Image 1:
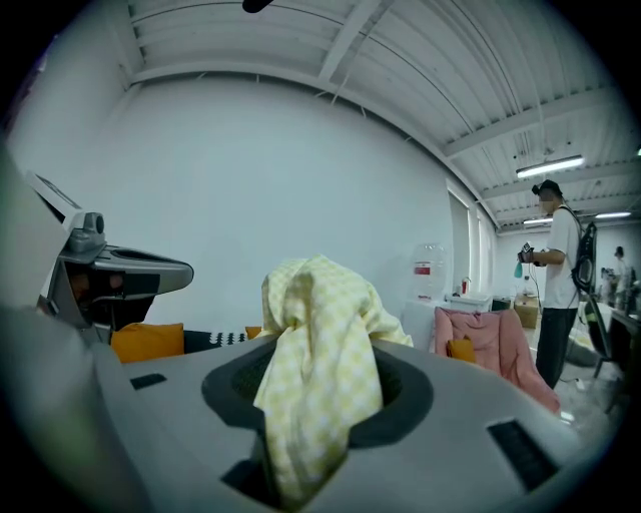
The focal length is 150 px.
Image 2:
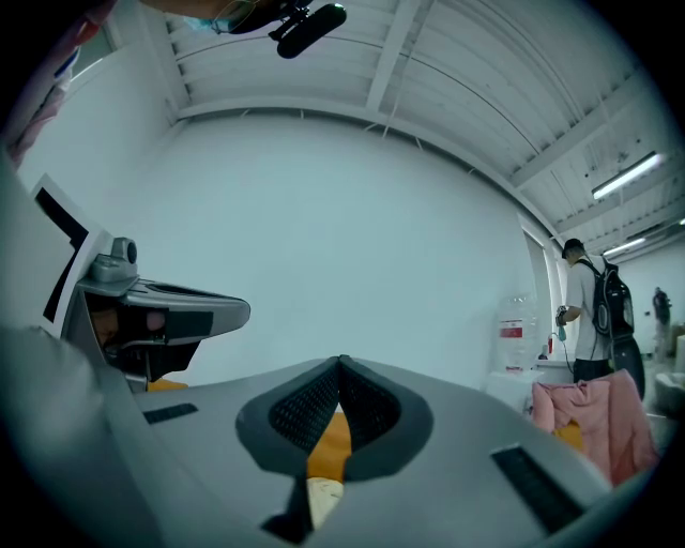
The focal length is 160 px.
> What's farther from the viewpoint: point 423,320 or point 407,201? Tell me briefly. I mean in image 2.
Point 407,201, by depth.
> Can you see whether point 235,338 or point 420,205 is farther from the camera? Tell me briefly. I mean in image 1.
Point 420,205 is further.
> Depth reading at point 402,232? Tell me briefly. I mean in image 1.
Point 402,232 sits about 1.26 metres away.
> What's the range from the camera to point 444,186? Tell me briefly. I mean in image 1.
It's 1.67 metres away.
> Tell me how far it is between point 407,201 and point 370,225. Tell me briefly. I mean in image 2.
The distance is about 0.35 metres.
